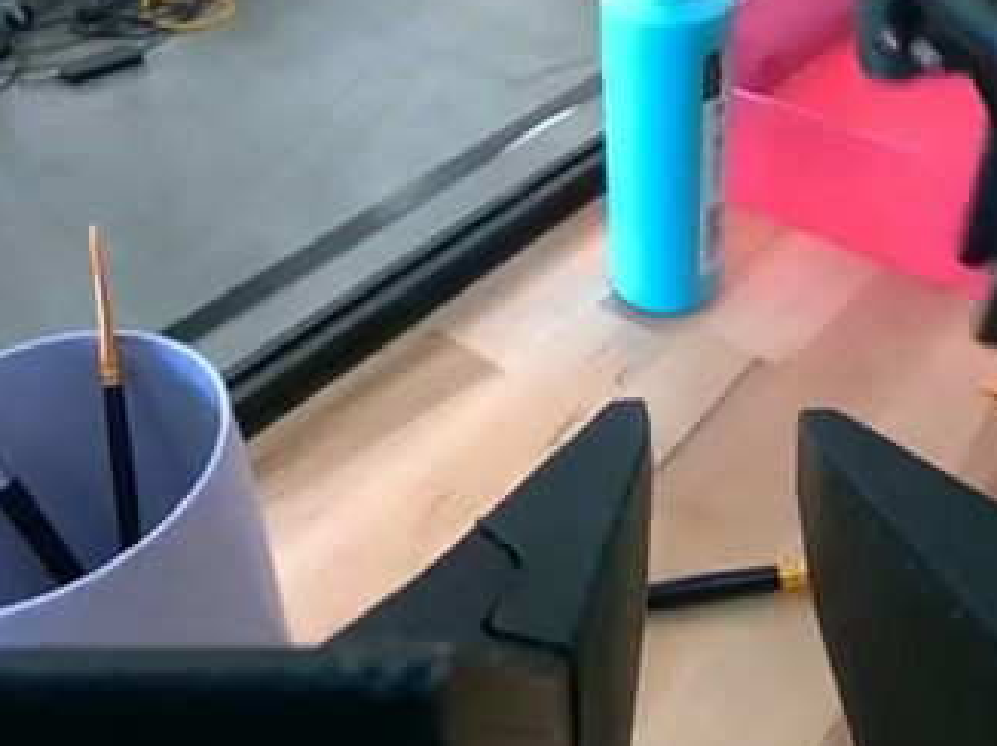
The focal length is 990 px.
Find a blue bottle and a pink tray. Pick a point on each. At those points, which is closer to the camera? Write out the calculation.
Blue bottle: at (665, 4), depth: about 35.0 cm
Pink tray: at (854, 151), depth: about 42.5 cm
Comparison: 35.0 < 42.5
Answer: blue bottle
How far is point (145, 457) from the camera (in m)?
0.235
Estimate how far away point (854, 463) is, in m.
0.089
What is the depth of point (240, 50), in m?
2.555
